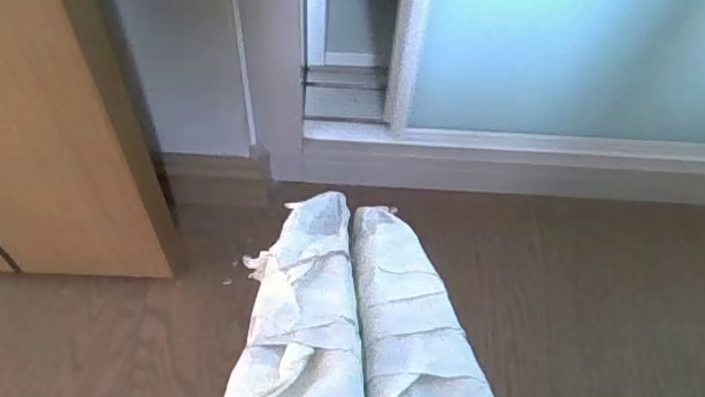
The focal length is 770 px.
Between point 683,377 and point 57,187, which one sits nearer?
point 57,187

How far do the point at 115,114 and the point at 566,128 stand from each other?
0.45 m

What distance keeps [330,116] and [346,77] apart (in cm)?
5.2

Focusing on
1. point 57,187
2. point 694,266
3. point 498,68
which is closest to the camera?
point 57,187

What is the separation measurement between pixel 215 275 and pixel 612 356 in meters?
0.40

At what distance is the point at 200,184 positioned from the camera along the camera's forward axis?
783 mm

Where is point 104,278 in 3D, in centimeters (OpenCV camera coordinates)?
(-25.3, 8.1, 75.2)

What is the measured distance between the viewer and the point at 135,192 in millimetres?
585

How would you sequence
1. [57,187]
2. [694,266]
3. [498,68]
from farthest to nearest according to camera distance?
1. [694,266]
2. [498,68]
3. [57,187]

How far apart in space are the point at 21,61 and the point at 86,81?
0.128 ft

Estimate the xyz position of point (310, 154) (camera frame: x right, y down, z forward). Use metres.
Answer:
(-0.046, -0.044, 0.798)

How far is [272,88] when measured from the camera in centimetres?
68.0

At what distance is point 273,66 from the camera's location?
25.71 inches

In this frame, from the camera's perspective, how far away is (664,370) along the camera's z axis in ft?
2.47

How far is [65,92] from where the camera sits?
1.533 feet

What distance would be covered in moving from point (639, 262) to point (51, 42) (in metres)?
0.62

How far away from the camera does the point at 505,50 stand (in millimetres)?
667

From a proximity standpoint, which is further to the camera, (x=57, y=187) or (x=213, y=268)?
(x=213, y=268)

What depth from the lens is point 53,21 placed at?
0.41 m

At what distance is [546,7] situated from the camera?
62.1cm

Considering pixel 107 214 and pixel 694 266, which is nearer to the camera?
pixel 107 214

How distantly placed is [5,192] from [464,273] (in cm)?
44.6

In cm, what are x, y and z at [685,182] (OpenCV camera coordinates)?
(33.2, -1.4, 81.5)
